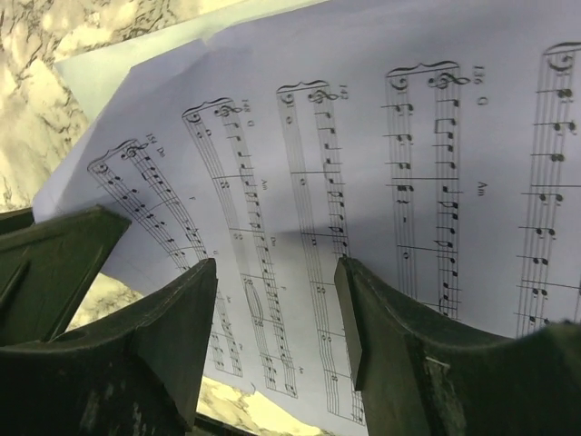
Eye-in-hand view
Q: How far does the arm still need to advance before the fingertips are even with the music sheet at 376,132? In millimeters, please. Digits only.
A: 19
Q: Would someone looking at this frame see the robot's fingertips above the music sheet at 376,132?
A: no
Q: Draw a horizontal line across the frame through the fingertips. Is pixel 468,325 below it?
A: yes
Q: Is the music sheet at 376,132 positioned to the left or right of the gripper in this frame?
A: right
